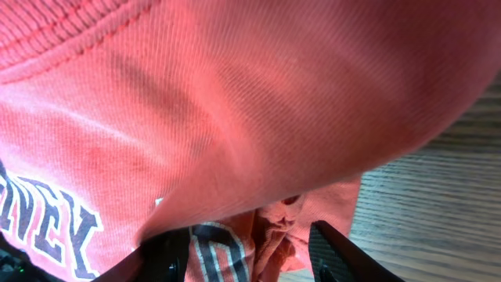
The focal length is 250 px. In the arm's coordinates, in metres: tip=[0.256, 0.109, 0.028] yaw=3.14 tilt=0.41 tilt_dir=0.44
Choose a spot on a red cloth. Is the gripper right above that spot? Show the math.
Red cloth: at (216, 106)
Where the gripper would land: (255, 216)
Gap right in the image ≈ -0.017 m
Gap up in the image ≈ 0.044 m
Image right, in the arm's axes = (cos(yaw), sin(yaw)) = (cos(3.14), sin(3.14)) = (-1.000, 0.002)
Image up, in the arm's axes = (-sin(yaw), cos(yaw)) = (-0.002, -1.000)
Move = gap right * image right + gap up * image up = -0.017 * (-1.000, 0.002) + 0.044 * (-0.002, -1.000) = (0.017, -0.044) m
Goal = tip + move = (0.256, 0.109) + (0.017, -0.044) = (0.273, 0.065) m
Distance to move = sqrt(0.017^2 + (-0.044)^2) = 0.047 m
Lined up (within 0.02 m)? 0.047 >= 0.02, so no
